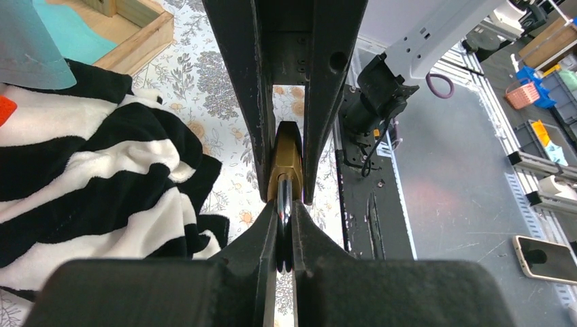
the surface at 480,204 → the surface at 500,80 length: 307.3 cm
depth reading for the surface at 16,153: 24.6 cm
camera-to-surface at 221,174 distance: 42.3 cm
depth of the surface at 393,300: 3.1 cm
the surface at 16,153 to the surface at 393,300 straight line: 32.6 cm
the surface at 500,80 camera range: 294.8 cm
